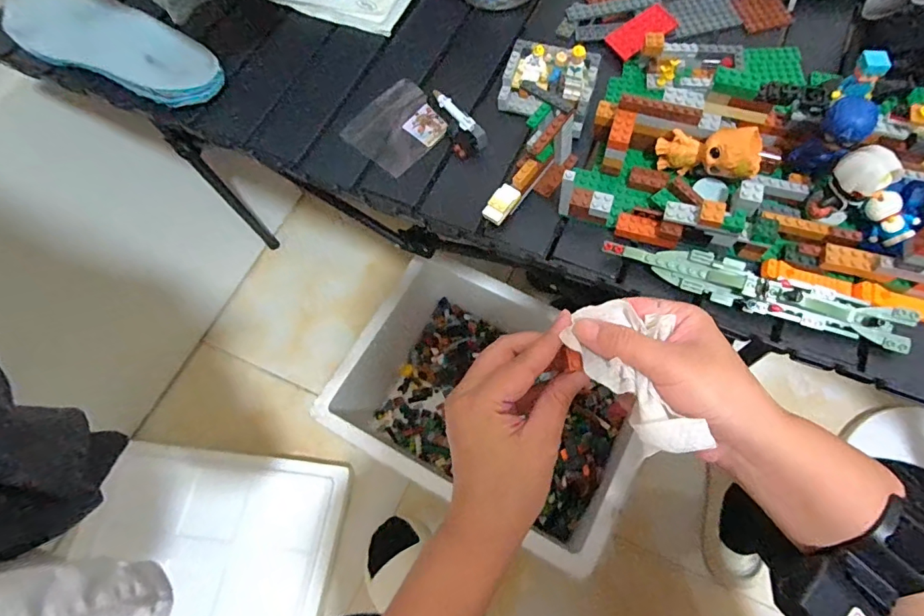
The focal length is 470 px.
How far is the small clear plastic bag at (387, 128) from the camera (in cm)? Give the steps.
Endpoints: (361, 154), (426, 95)
Real size ~ 8.0 cm
Size in the image = sqrt((426 - 361)**2 + (154 - 95)**2) = 88 px
Depth = focal length * real size / size in the image = 470 * 8.0 / 88 = 42.7 cm
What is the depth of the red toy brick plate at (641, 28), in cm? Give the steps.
Endpoints: (612, 51), (670, 13)
Real size ~ 6.6 cm
Size in the image = sqrt((670 - 612)**2 + (51 - 13)**2) = 69 px
Depth = focal length * real size / size in the image = 470 * 6.6 / 69 = 45.0 cm
